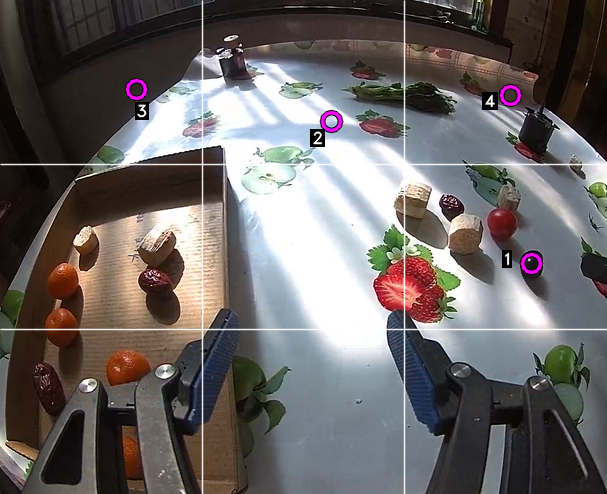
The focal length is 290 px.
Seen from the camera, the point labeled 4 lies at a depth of 0.499 metres.
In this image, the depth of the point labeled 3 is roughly 1.184 metres.
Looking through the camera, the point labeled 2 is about 0.377 metres away.
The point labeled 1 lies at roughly 0.196 metres from the camera.
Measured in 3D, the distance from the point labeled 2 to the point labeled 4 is 0.532 metres.
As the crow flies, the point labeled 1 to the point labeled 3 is 1.728 metres.
